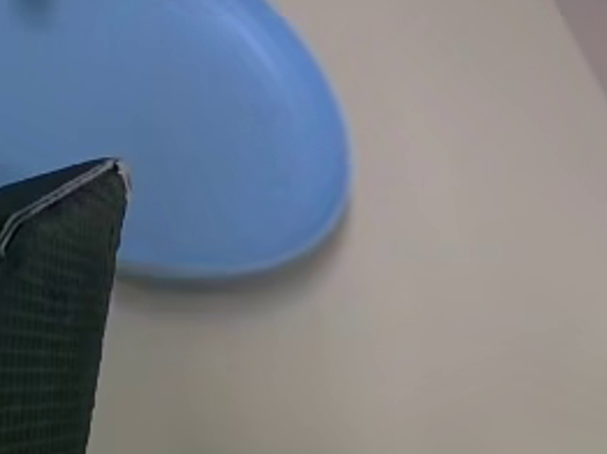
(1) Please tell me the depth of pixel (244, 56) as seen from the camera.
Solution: It's roughly 41.6 centimetres from the lens.
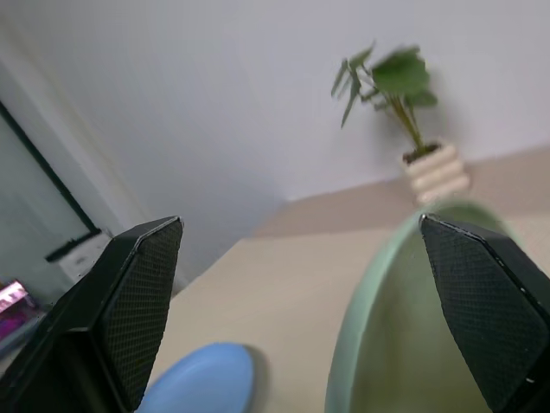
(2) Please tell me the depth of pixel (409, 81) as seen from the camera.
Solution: It's roughly 52.5 centimetres from the lens.
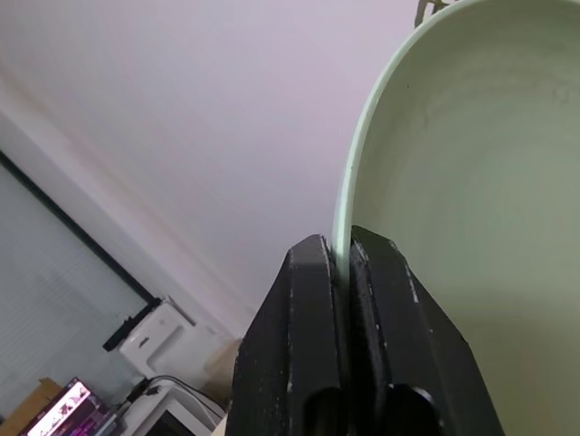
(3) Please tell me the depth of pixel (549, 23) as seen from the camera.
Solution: It's roughly 14.0 centimetres from the lens.
